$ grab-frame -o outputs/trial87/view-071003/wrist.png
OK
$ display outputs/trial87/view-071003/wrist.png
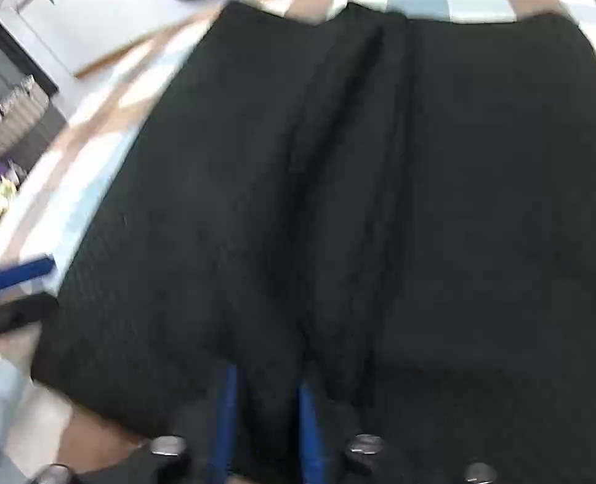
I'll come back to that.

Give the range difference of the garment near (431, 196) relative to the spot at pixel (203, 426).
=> 9.4 centimeters
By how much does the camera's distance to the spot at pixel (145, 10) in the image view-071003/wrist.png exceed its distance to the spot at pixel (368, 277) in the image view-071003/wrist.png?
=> 192.0 centimeters
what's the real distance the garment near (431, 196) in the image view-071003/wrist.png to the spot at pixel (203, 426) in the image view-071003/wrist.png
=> 14.7 centimeters
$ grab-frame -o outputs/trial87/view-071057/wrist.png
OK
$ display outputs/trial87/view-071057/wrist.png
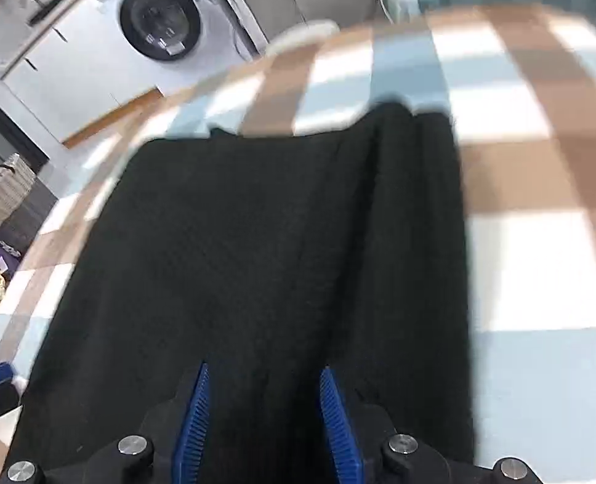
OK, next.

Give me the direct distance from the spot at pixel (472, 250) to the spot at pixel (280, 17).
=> 168.7 centimeters
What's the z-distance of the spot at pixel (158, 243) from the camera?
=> 23.6 centimeters
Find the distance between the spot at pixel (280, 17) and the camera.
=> 151.3 centimeters
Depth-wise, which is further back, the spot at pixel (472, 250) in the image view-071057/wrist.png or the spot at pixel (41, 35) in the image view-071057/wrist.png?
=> the spot at pixel (41, 35) in the image view-071057/wrist.png
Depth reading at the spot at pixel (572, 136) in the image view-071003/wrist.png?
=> 16.3 centimeters
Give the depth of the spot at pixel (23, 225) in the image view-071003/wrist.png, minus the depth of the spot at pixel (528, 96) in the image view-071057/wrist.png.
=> 12.5 centimeters
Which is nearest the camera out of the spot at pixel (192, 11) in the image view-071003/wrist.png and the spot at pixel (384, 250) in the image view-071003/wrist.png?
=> the spot at pixel (384, 250) in the image view-071003/wrist.png
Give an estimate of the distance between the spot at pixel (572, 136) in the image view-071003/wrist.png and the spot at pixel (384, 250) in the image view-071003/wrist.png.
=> 13.1 centimeters
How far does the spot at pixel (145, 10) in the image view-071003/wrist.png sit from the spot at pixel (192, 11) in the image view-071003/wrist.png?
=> 42.3 centimeters
